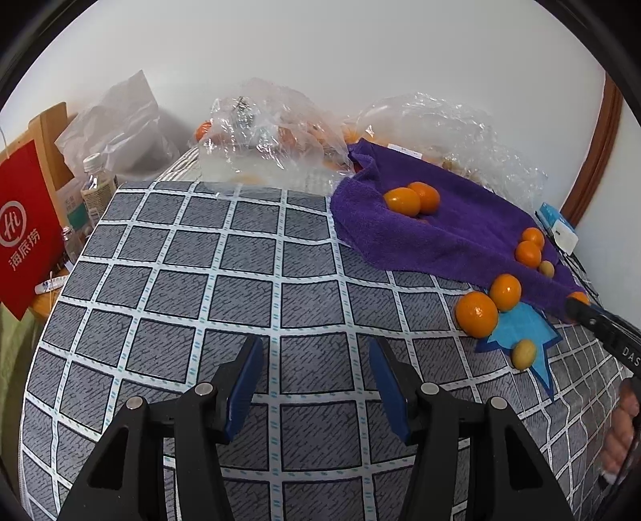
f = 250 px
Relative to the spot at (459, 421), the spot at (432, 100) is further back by 24 cm.
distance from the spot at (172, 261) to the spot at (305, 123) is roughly 24 cm
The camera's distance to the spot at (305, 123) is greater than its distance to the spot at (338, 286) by 11 cm.
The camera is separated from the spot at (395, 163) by 31 cm.
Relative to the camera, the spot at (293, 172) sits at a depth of 26 cm.
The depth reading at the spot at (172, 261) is 15 cm.
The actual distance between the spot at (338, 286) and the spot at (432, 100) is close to 38 cm.
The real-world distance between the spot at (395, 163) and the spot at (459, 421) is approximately 33 cm.
